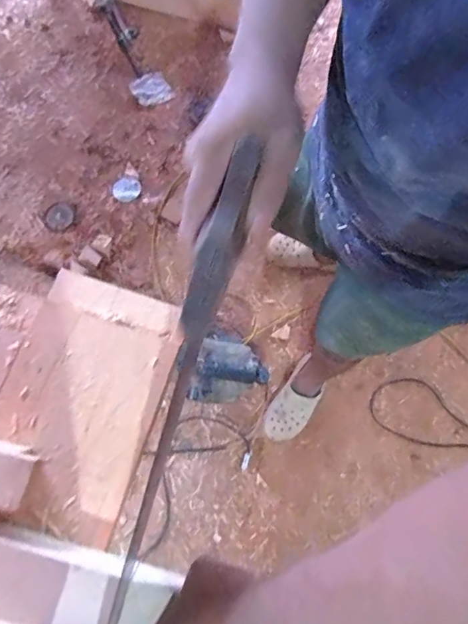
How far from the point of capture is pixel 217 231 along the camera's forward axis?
0.985 ft

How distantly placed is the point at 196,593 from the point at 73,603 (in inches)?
4.08

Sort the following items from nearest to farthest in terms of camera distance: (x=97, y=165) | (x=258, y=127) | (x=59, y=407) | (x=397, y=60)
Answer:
(x=397, y=60), (x=258, y=127), (x=59, y=407), (x=97, y=165)

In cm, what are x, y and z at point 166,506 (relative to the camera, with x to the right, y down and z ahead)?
(-18.0, 53.0, 124.8)

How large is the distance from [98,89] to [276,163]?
4.652 feet

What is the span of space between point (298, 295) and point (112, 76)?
0.98m

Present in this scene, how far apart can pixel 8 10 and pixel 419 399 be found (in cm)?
192.8

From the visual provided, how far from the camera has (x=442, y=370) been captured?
4.289 ft

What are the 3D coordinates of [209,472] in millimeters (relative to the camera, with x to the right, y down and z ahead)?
(-65, 450, 1272)

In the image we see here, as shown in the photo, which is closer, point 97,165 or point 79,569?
point 79,569

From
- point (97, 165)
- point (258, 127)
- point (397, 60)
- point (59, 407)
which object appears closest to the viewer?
point (397, 60)

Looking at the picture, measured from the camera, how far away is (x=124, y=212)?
4.500 feet

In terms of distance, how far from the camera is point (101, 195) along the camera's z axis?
4.557ft

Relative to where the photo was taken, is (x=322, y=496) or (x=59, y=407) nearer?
(x=59, y=407)

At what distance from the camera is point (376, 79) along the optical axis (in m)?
0.26

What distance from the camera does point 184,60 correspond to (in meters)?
1.47

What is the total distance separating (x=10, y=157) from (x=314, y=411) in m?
1.26

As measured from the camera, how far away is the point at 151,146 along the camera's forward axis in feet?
4.61

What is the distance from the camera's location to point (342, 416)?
1.28 metres

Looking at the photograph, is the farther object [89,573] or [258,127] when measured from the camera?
[89,573]

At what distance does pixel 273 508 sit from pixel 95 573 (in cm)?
94.1

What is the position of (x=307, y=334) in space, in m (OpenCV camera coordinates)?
(0.226, 0.066, 1.310)

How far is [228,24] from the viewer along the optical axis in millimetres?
1469
